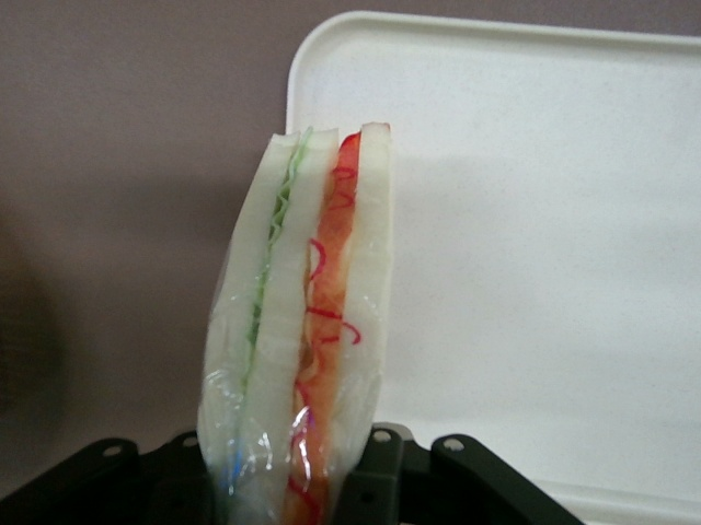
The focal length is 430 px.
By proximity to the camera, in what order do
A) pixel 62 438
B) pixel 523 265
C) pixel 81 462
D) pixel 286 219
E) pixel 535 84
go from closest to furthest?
pixel 81 462, pixel 286 219, pixel 535 84, pixel 523 265, pixel 62 438

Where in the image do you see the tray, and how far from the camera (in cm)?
(526, 218), 21.9 cm

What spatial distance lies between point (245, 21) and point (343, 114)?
0.065 meters

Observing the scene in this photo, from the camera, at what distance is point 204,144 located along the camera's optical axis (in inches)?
8.86

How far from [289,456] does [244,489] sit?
1.3 centimetres

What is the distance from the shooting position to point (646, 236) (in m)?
0.217

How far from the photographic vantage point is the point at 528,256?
0.225 meters

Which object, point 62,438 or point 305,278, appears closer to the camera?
point 305,278

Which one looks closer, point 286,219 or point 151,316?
point 286,219

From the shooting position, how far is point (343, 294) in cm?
12.6

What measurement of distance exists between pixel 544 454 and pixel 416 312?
121 mm

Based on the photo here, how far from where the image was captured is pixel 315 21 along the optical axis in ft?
0.671

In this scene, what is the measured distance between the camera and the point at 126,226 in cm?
24.1

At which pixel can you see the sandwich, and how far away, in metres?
(306, 328), 0.120 metres

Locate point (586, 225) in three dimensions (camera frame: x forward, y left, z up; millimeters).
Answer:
(218, -120, 22)

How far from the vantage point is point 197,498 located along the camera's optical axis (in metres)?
0.086

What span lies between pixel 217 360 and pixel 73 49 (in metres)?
0.202

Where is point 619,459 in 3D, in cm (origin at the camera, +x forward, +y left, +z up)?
(25.3, -15.9, -11.5)

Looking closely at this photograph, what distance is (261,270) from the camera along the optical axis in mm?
129
